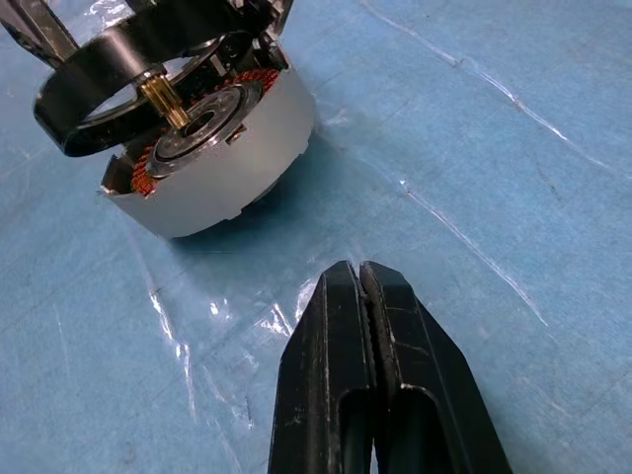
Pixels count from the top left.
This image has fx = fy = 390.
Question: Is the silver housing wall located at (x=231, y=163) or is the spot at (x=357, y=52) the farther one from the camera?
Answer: spot at (x=357, y=52)

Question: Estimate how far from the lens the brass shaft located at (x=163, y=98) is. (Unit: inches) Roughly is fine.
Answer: 5

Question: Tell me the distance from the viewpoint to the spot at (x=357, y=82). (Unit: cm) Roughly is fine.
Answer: 20

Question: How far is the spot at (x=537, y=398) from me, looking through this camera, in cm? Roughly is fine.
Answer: 11

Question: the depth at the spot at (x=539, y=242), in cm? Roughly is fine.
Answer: 13

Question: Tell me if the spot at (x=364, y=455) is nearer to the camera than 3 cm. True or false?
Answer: false

